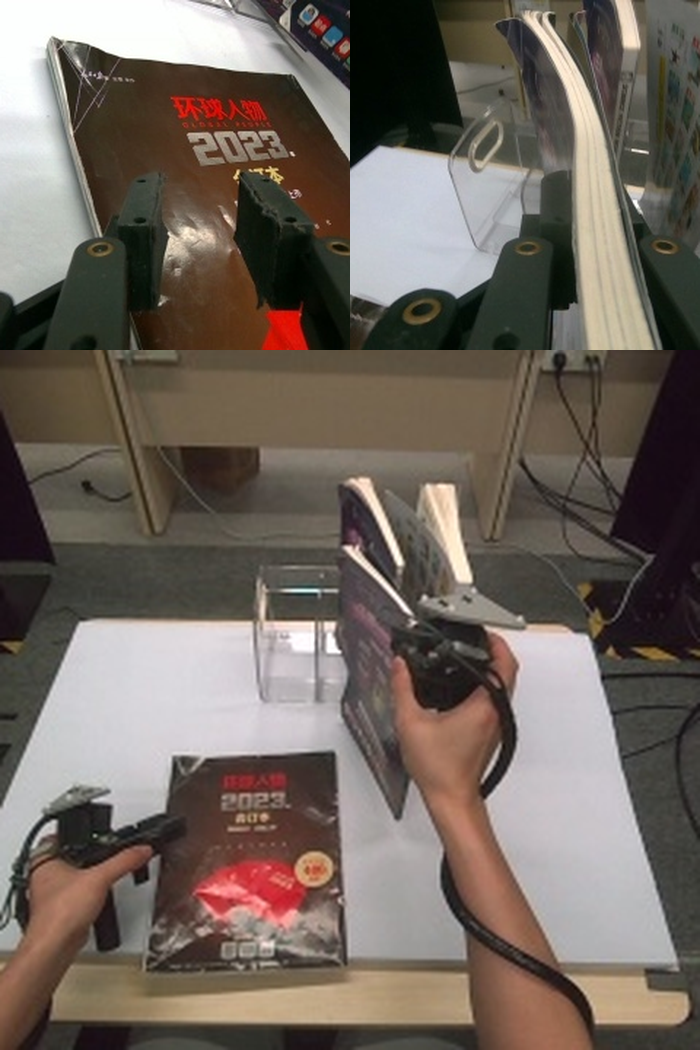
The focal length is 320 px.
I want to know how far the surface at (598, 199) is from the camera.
3.0 inches.

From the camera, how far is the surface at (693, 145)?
8.4 inches.

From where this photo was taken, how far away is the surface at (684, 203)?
8.7 inches.

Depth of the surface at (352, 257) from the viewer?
16.7 inches.

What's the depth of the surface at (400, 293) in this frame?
14.7 inches.

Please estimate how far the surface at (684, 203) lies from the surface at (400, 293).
12.6 inches.

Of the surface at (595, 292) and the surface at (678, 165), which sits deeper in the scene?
The surface at (678, 165).

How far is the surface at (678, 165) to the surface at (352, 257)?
15.9 inches.

